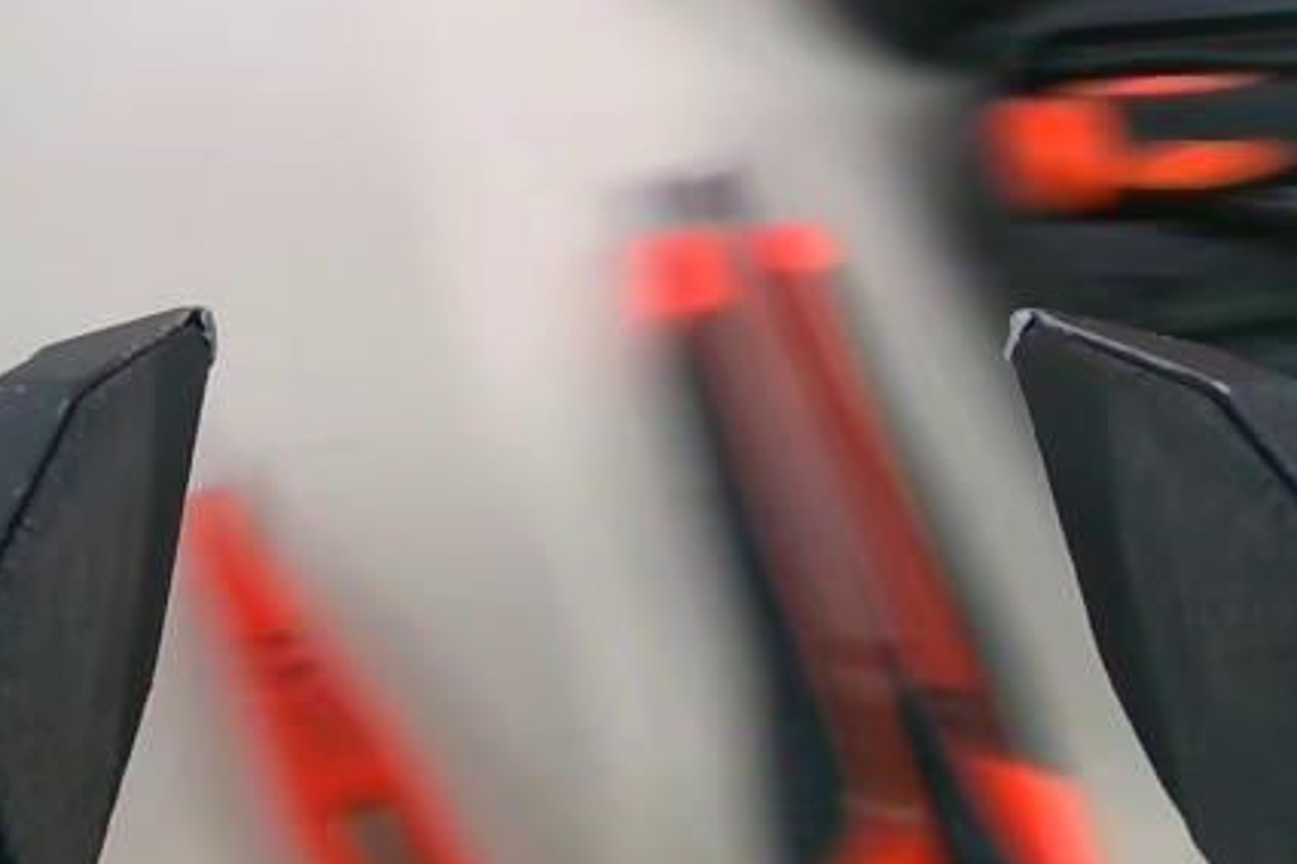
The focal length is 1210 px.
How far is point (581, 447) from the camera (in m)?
0.179
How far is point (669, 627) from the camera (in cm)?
16.2
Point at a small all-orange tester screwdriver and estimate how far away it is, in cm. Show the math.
Location: (312, 746)
Endpoints: (259, 777), (380, 712)
Size in the image = √((380 - 259)² + (777 - 712)²) = 137 px
Physical size ≈ 1.6 cm
Distance from the camera = focal length · physical size / size in the image = 1210 · 1.6 / 137 = 14.1 cm
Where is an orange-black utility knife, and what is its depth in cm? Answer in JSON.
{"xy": [825, 590], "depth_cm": 16.4}
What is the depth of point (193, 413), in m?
0.102
